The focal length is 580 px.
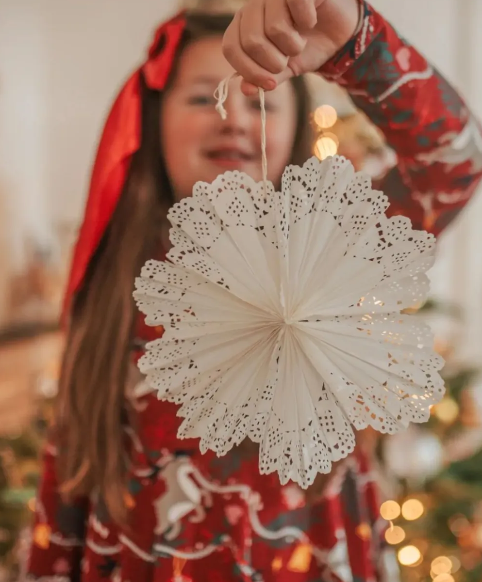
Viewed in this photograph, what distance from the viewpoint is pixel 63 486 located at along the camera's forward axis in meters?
0.63

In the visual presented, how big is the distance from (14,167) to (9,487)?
2.61 ft

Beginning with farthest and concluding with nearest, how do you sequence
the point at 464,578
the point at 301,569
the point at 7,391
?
the point at 7,391, the point at 464,578, the point at 301,569

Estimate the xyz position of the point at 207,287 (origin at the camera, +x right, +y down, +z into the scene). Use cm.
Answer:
(-2, 0, 37)

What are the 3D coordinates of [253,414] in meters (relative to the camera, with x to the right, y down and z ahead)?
(0.01, 0.08, 0.36)

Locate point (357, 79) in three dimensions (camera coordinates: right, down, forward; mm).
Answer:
(90, -165, 444)

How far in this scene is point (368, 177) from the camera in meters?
0.36

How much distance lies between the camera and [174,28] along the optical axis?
55 centimetres

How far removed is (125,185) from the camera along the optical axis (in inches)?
23.1

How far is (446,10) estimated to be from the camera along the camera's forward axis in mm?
1644

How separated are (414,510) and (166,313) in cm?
78

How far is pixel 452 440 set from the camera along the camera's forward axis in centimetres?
109

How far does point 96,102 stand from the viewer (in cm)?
157

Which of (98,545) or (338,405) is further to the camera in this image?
(98,545)

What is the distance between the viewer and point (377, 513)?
674 millimetres

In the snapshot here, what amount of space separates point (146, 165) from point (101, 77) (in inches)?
43.6

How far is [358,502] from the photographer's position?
2.09 feet

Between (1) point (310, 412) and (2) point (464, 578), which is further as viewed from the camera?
(2) point (464, 578)

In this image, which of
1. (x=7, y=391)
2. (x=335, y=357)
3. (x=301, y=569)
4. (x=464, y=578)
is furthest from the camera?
(x=7, y=391)

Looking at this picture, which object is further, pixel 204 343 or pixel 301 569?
pixel 301 569

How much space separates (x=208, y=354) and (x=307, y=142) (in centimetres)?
26

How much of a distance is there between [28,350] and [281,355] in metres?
1.26

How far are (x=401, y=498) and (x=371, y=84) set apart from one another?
30.5 inches
